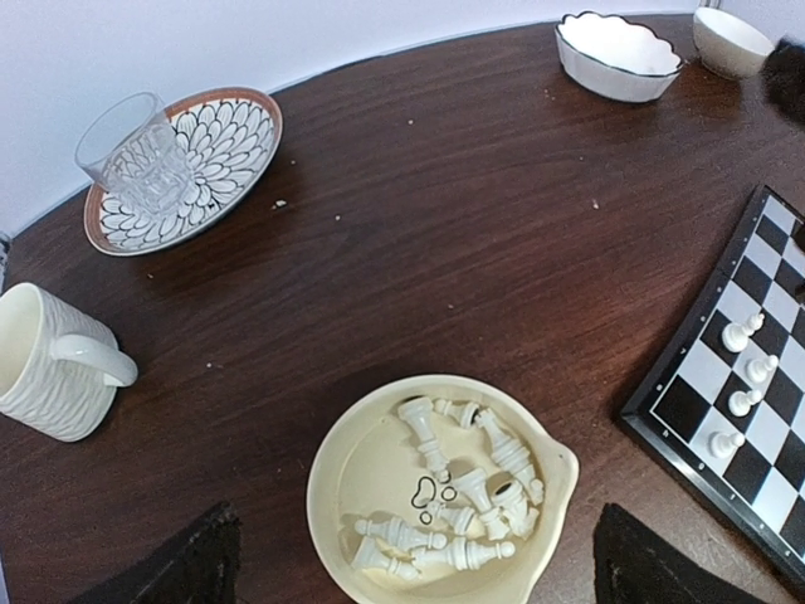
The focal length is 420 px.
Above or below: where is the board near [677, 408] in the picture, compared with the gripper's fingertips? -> above
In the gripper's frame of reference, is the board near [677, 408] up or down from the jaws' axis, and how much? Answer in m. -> 0.053 down
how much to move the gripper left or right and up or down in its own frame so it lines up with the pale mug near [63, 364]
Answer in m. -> 0.232 to the left, then 0.030 down
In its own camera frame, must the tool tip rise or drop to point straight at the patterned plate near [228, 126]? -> up
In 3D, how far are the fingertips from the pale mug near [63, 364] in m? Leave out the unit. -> 0.259
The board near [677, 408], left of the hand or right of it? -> right
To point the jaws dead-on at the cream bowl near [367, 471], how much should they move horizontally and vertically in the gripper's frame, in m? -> 0.028 to the left, then 0.083 down
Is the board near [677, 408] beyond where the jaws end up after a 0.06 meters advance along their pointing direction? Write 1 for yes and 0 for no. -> 1
